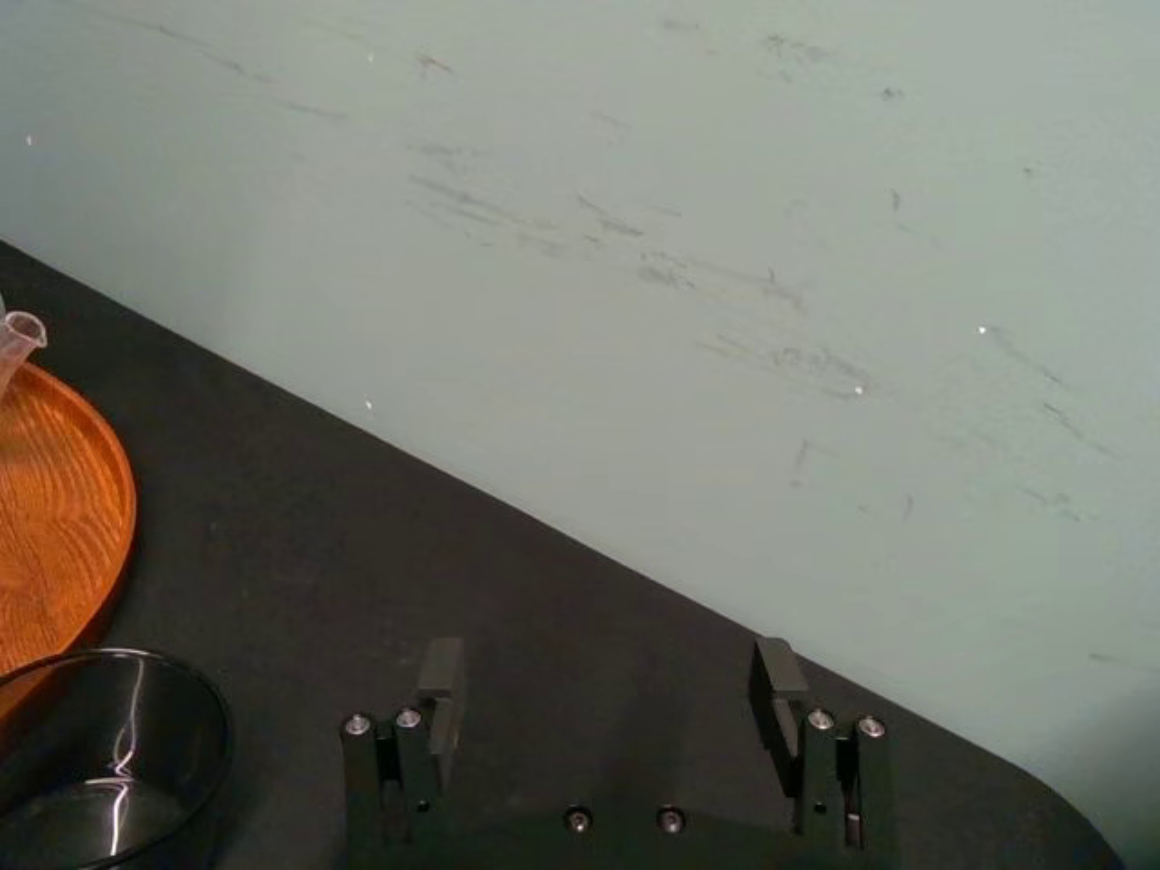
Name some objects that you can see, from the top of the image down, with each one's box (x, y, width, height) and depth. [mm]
round wooden plate: [0, 364, 136, 310]; 309 mm
black glass bowl: [0, 649, 232, 221]; 217 mm

